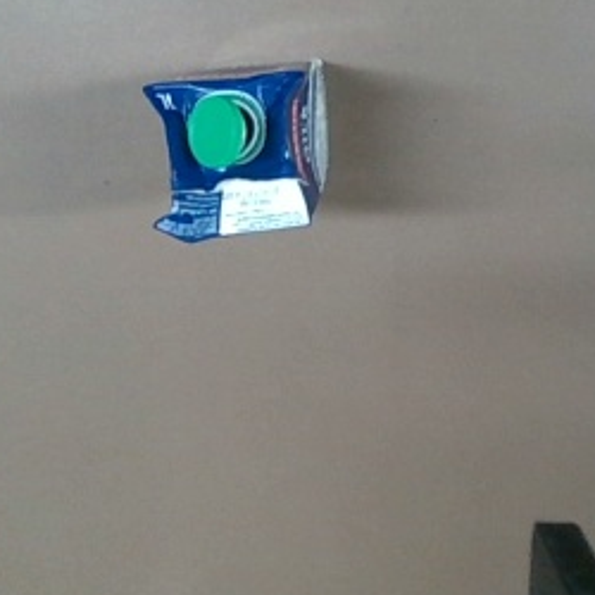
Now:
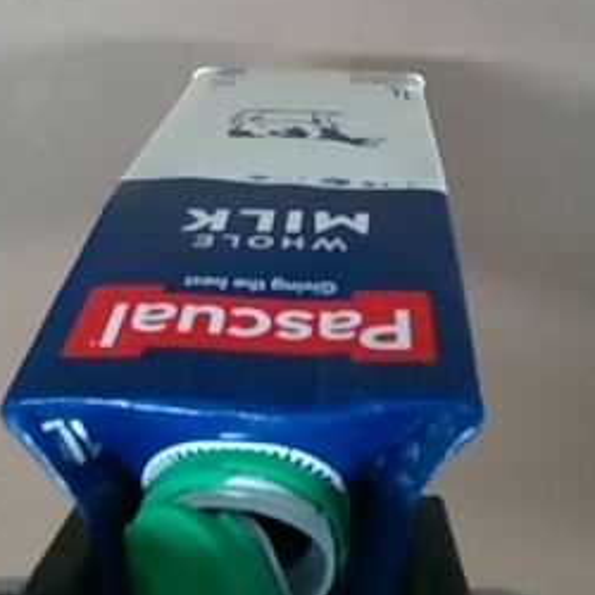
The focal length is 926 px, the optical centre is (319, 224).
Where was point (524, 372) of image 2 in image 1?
[543, 260]
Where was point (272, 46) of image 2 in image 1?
[345, 31]
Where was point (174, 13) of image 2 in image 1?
[277, 13]
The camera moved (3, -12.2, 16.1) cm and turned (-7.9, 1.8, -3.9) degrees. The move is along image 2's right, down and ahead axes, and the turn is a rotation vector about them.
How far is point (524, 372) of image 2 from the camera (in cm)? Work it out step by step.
Match in image 1: (543, 260)
Lens distortion: small
Without the rotation = (543, 260) rotated by (7.9, -1.8, 3.9) degrees = (514, 146)
Disparity in y = 146 − 372 = -226 px
Pixels from centre = 146 − 224 = -78 px
Depth = (focal length × move down − pixels from centre × move ahead) ÷ disparity = (926 × (-12.2) − (-78) × 16.1) ÷ (-226) = (-11297.2 − (-1255.8)) ÷ (-226) = -10041.4 ÷ (-226) = 44.4 cm
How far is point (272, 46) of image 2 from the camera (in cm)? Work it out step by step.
Match in image 1: (345, 31)
Lens distortion: small
Without the rotation = (345, 31) rotated by (7.9, -1.8, 3.9) degrees = (334, -105)
Disparity in y = -105 − 46 = -151 px
Pixels from centre = -105 − 224 = -329 px
Depth = (focal length × move down − pixels from centre × move ahead) ÷ disparity = (926 × (-12.2) − (-329) × 16.1) ÷ (-151) = (-11297.2 − (-5296.9)) ÷ (-151) = -6000.3 ÷ (-151) = 39.7 cm
